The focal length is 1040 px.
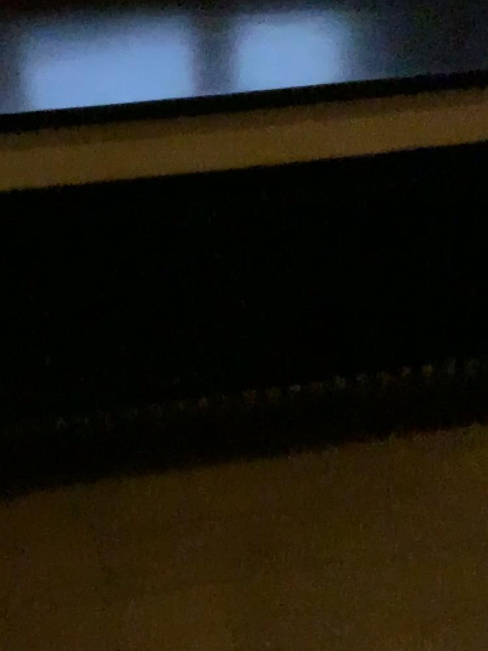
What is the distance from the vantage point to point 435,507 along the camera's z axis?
7.18 feet

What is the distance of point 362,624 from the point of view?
188 centimetres

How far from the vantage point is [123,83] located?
207cm

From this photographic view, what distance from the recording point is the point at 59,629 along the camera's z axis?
1.90m

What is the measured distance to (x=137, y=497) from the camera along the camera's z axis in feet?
7.40

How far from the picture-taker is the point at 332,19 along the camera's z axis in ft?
8.93

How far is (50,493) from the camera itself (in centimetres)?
228

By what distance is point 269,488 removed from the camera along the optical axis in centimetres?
228
